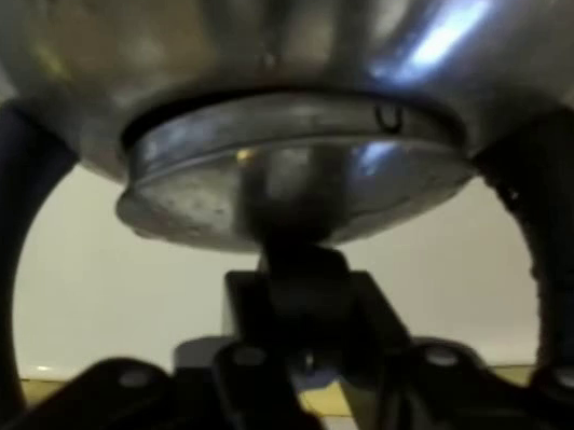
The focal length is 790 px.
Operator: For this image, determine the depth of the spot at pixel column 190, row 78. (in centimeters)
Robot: 13.6 centimeters.
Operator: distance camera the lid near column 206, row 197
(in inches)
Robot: 6.0 inches.
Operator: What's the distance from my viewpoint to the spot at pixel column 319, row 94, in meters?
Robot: 0.139 meters.
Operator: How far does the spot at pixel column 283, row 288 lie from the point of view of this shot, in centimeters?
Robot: 15.4 centimeters.
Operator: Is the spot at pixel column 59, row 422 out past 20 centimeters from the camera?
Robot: Nope.
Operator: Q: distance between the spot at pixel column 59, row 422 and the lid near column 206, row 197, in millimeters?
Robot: 60 millimeters.
